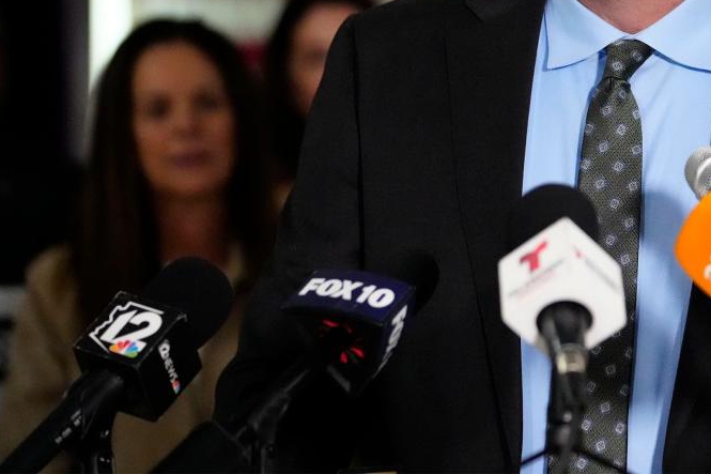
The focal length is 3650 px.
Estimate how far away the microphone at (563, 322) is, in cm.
314.1
